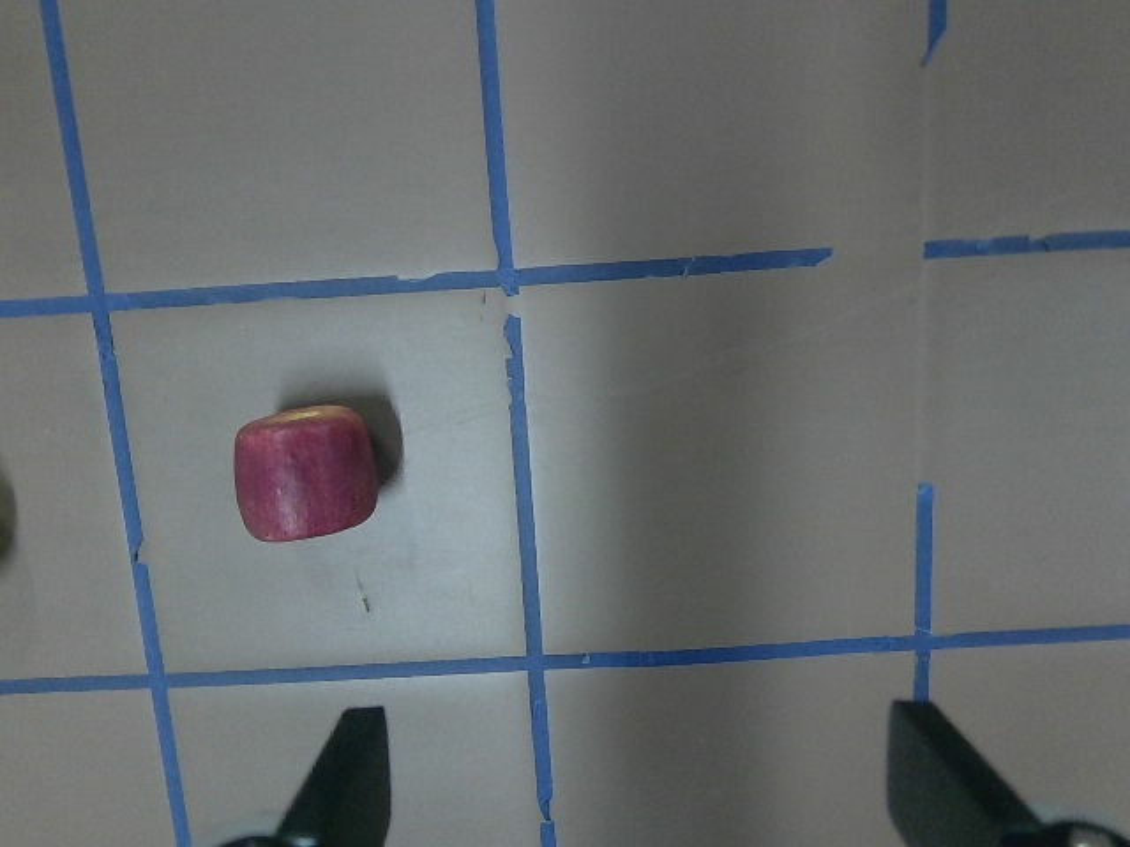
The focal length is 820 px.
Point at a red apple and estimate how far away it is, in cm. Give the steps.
Location: (308, 484)
Endpoints: (236, 484), (373, 461)
Size in pixels = √((373 − 236)² + (484 − 461)²) = 139 px
Real size ≈ 7.1 cm
Distance from the camera = focal length × real size ÷ size in pixels = 820 × 7.1 ÷ 139 = 41.9 cm
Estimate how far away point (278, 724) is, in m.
0.53
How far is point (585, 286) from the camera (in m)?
0.47
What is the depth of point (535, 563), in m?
0.50
